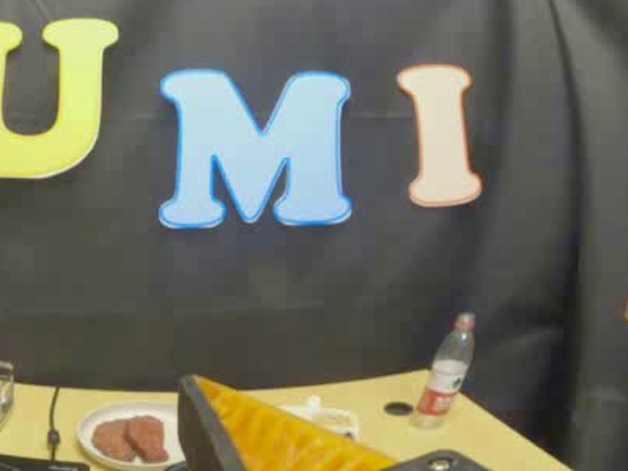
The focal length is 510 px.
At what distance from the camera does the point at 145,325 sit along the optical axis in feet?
2.994

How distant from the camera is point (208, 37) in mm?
872

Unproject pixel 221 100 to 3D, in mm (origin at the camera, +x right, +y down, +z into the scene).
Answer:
(-165, -283, 893)

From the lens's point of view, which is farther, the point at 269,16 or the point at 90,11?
the point at 269,16

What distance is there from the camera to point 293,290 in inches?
39.51

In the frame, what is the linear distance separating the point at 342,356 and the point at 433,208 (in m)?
0.388

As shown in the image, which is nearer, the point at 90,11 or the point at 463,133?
the point at 90,11

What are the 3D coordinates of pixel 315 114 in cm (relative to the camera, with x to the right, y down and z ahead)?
(1.0, -25.9, 96.3)

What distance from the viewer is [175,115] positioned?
870 mm

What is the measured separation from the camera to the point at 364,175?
1.019 metres

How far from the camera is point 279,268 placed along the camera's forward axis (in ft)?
3.236

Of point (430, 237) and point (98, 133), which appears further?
point (430, 237)

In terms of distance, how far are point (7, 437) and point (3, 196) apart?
49.0cm

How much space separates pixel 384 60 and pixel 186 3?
0.434 meters

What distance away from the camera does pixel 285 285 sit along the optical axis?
997 mm

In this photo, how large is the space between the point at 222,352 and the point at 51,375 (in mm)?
339

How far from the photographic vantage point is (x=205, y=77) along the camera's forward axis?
87.6 centimetres
